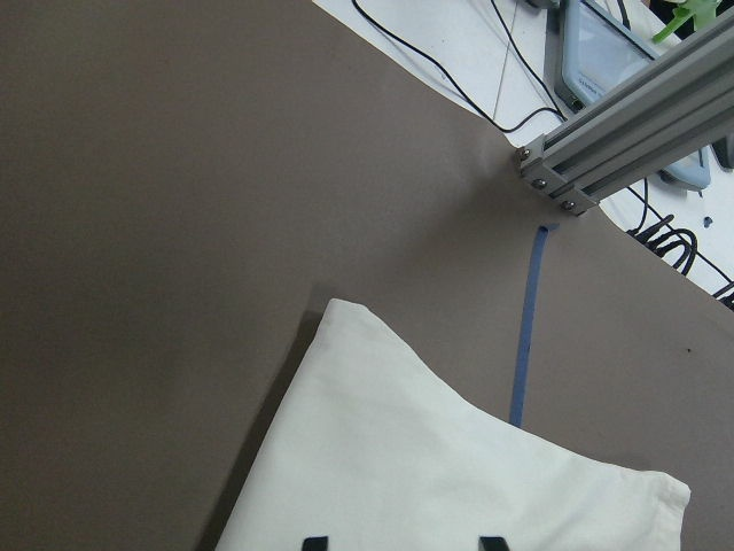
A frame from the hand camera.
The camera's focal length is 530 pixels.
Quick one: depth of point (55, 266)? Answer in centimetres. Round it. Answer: Around 23 centimetres.
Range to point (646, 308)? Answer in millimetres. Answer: Around 451 millimetres.
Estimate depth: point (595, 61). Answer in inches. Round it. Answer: Around 29 inches.
